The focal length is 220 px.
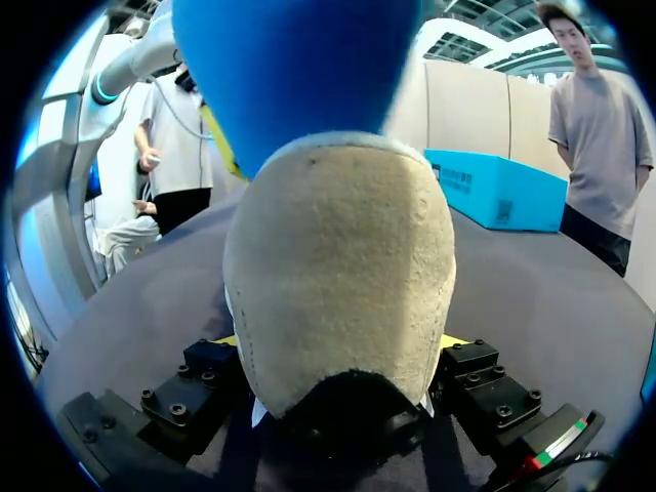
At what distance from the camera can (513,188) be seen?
0.303m

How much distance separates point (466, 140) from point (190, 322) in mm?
2074

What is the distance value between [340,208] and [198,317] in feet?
0.563

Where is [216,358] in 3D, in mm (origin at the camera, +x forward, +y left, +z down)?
(65, 48, 40)

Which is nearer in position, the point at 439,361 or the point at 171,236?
the point at 439,361

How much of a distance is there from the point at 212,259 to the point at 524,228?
0.572 metres

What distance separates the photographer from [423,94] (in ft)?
4.619

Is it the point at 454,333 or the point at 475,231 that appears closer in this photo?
the point at 454,333

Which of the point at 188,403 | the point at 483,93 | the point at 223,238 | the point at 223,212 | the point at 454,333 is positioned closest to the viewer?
the point at 188,403

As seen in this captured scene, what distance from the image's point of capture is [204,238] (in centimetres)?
31.1

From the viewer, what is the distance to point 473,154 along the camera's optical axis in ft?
1.166

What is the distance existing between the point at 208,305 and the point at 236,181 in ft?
6.441

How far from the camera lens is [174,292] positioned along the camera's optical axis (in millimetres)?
178

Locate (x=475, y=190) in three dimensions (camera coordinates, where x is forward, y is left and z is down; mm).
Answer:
(369, -273, -127)

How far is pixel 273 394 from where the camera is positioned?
2.15 inches

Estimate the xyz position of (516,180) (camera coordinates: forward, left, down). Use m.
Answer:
(0.295, -0.331, -0.136)

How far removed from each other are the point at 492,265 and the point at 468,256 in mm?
35

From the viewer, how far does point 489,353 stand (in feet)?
0.212

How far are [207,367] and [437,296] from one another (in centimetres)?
8.5

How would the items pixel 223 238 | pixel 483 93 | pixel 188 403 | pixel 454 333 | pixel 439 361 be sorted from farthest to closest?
pixel 483 93 → pixel 223 238 → pixel 454 333 → pixel 439 361 → pixel 188 403

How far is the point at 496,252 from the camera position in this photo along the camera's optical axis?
257 millimetres

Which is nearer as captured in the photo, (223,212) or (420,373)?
(420,373)

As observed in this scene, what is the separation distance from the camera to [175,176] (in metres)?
0.660
